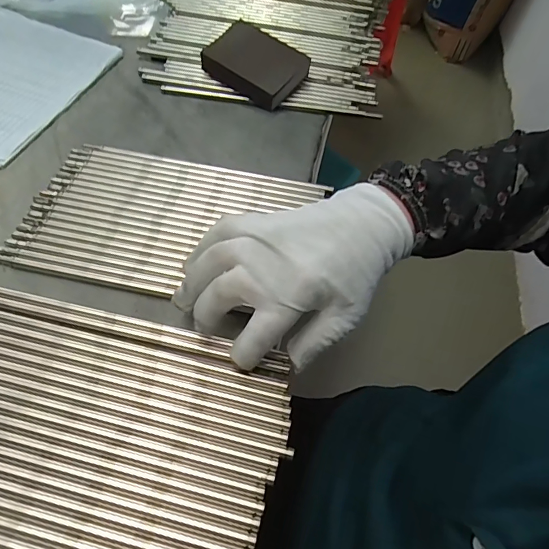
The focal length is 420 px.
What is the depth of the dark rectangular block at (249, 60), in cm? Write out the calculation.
Edges: (214, 40), (295, 91)
True size ≈ 10.3 cm
Apparent size = √((295 − 214)² + (91 − 40)²) = 96 px
Depth = focal length × true size / apparent size = 420 × 10.3 / 96 = 45.1 cm
